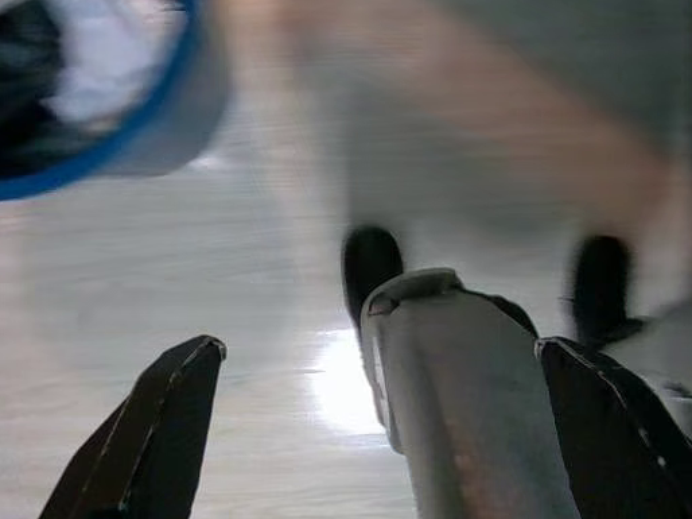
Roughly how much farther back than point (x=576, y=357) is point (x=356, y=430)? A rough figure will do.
56 cm
